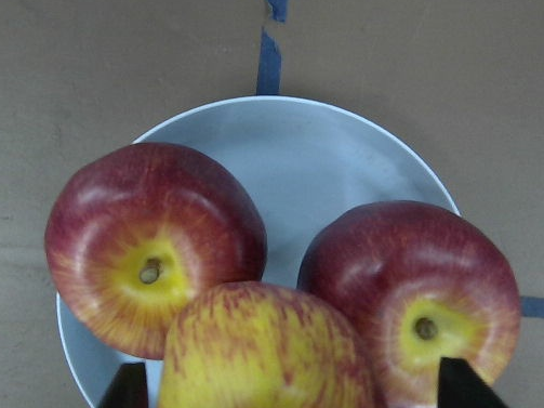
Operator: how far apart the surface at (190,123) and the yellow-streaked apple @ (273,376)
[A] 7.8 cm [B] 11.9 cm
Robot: [B] 11.9 cm
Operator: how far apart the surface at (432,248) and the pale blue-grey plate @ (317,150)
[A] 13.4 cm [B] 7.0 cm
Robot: [B] 7.0 cm
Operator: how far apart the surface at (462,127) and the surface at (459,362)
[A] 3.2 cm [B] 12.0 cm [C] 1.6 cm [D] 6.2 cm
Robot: [B] 12.0 cm
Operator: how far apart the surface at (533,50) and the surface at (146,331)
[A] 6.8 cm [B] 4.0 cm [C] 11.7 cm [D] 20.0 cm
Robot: [D] 20.0 cm
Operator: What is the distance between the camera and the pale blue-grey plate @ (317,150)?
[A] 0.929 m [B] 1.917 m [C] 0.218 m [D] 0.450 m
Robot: [C] 0.218 m
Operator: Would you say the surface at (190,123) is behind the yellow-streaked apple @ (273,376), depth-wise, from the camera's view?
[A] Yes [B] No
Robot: [A] Yes
